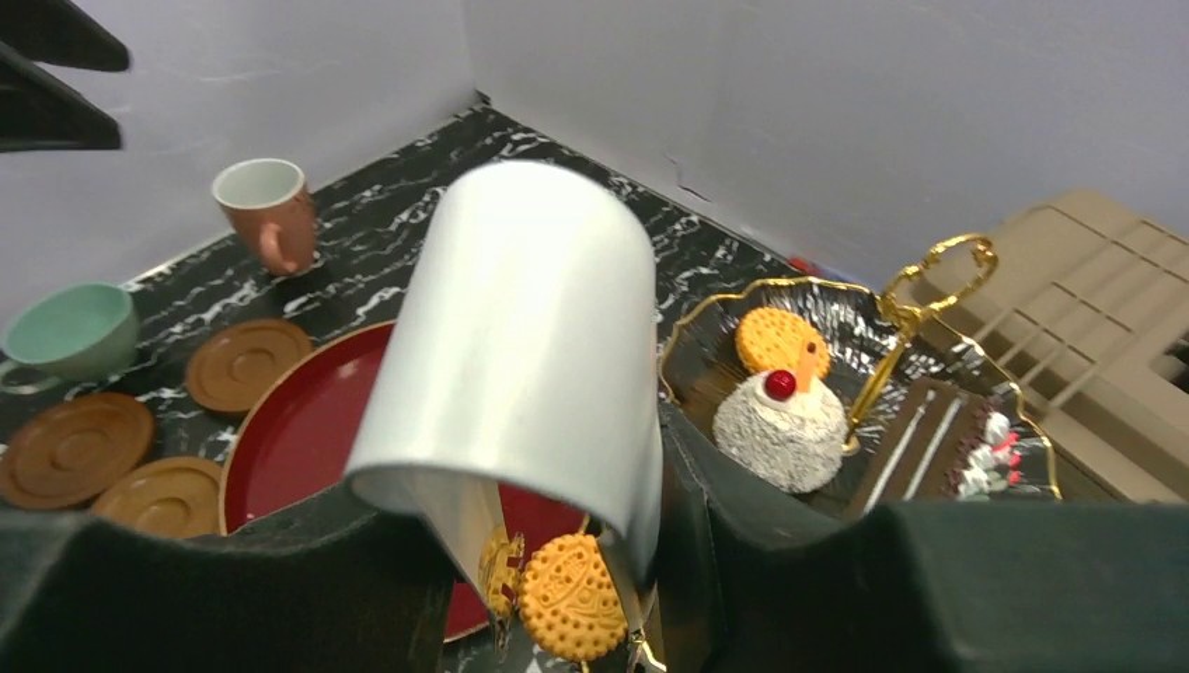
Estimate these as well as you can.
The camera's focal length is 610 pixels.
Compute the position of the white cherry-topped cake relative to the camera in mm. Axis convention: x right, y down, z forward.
76, 32, 249
